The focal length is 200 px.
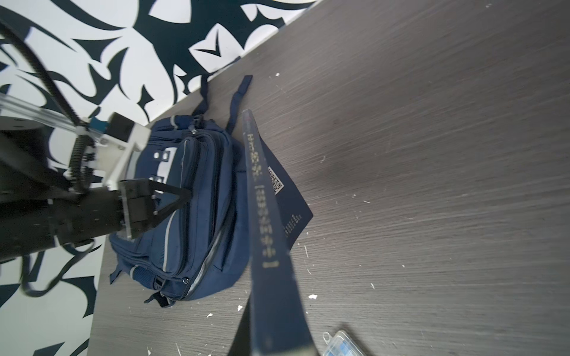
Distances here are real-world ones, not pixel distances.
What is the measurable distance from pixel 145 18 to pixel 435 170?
60.7 cm

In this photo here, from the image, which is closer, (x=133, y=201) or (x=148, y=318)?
(x=133, y=201)

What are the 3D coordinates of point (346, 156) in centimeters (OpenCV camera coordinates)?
(11.0, -3.2, 30.0)

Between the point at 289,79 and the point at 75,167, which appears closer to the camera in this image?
the point at 75,167

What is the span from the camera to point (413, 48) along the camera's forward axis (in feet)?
0.929

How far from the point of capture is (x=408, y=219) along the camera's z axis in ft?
0.791

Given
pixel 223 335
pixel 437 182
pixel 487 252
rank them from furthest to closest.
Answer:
pixel 223 335
pixel 437 182
pixel 487 252

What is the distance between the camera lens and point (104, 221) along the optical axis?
233mm

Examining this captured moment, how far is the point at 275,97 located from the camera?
0.407 m

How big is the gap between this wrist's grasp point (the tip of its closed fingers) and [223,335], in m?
0.334

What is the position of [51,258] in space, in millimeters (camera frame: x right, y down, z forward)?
(-674, 226, 606)

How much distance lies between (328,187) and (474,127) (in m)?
0.177

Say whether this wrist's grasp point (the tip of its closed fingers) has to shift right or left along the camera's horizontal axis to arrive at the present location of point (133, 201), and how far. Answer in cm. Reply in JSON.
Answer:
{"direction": "left", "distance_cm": 17.0}

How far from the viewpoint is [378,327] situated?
0.234 metres

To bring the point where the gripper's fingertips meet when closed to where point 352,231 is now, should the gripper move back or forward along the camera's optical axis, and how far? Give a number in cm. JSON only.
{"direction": "forward", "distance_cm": 17.8}

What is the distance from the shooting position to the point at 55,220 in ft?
0.673

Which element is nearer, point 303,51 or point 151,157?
point 303,51

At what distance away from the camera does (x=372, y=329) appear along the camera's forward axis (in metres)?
0.237

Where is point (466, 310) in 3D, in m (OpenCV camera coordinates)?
(0.194, 0.123, 0.200)

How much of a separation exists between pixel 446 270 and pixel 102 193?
398mm

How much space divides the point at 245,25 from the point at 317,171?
14.83 inches

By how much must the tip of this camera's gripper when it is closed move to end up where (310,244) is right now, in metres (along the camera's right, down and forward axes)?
(0.056, 0.041, 0.205)

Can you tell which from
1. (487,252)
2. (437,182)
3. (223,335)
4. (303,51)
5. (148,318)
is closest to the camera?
(487,252)

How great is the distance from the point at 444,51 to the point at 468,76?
0.047 meters

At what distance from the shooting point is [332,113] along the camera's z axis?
12.95 inches

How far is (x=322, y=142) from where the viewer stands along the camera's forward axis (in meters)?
0.327

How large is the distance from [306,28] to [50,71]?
674 mm
